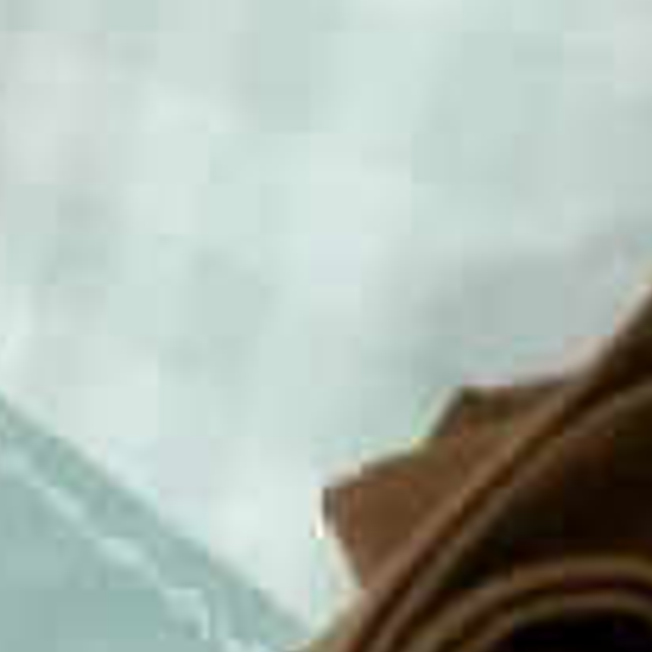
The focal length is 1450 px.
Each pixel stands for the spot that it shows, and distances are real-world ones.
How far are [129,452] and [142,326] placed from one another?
1.55 inches

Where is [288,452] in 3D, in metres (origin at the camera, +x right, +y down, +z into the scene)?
(-0.010, 0.034, 0.387)

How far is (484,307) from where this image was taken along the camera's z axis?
0.34 metres

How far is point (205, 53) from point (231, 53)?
1.2 cm

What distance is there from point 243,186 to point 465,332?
97 mm

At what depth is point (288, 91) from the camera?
395 mm

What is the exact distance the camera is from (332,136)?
1.250ft

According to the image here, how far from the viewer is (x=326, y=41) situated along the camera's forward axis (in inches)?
15.13

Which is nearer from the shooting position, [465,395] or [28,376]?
[465,395]

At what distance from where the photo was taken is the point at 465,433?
0.33 meters

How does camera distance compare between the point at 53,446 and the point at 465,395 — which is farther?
the point at 53,446

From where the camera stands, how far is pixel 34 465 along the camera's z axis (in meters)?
0.49

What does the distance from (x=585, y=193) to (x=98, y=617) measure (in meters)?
0.23

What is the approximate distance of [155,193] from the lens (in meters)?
0.44

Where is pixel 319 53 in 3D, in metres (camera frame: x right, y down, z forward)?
(-0.002, -0.071, 0.386)

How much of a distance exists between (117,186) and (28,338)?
7.1cm

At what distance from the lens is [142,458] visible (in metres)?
0.44

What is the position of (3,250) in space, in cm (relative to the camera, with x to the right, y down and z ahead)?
(-11.4, -2.7, 51.4)

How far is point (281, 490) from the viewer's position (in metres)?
0.39
